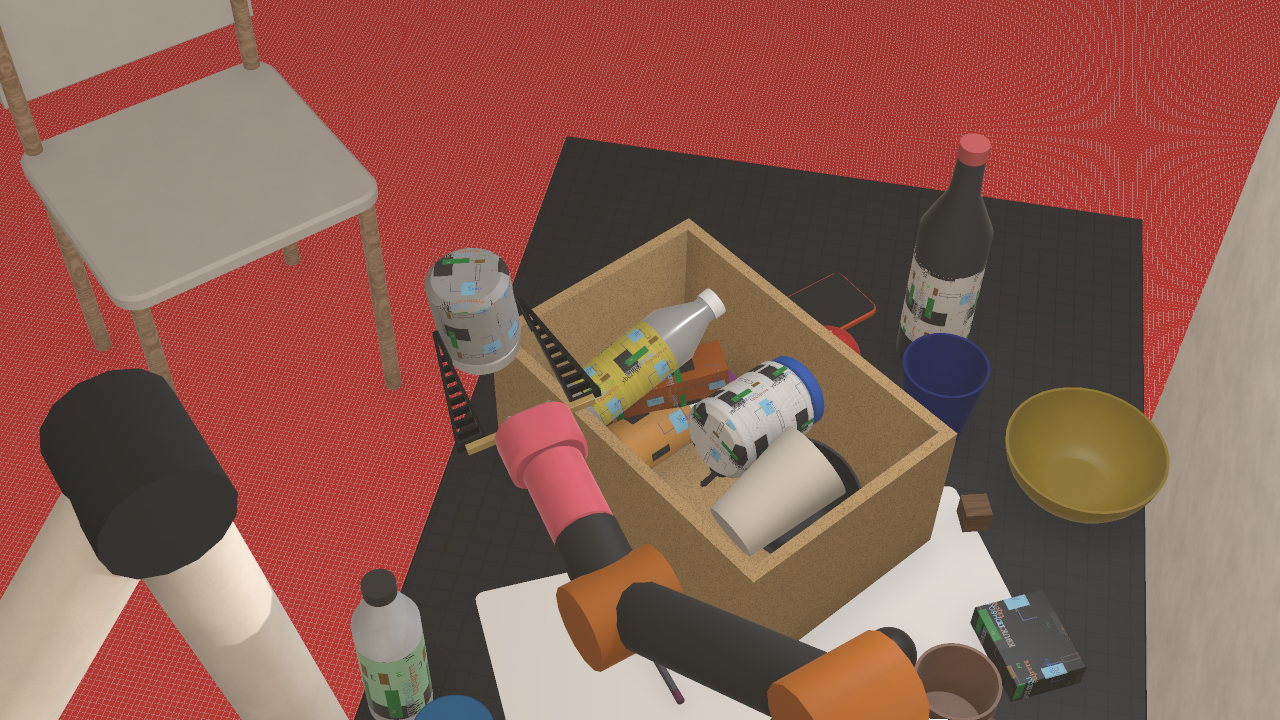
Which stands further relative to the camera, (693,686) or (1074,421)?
(1074,421)

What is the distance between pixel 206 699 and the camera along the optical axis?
7.821ft

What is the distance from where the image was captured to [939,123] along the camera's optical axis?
330.4 centimetres

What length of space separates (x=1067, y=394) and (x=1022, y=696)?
1.140ft

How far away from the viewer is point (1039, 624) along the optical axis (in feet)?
4.953

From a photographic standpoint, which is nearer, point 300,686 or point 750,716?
point 300,686

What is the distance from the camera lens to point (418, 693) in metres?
1.434

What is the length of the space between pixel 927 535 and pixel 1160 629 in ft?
1.682

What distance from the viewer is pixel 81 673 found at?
85.4cm

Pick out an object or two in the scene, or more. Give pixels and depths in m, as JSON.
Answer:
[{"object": "box", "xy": [1028, 645], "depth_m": 1.494}, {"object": "cup", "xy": [777, 492], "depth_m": 1.442}]

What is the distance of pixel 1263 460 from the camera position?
1.605 metres

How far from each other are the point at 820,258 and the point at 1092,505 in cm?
44.3

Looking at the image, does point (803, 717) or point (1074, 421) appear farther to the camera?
point (1074, 421)

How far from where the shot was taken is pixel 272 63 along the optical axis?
11.181 feet

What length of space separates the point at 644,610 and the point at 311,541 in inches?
61.10

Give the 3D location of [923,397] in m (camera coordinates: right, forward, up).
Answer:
(0.290, 1.621, -0.038)

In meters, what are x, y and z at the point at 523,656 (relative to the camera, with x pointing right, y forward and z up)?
(-0.111, 1.512, -0.283)

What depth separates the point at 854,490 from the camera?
61.91 inches
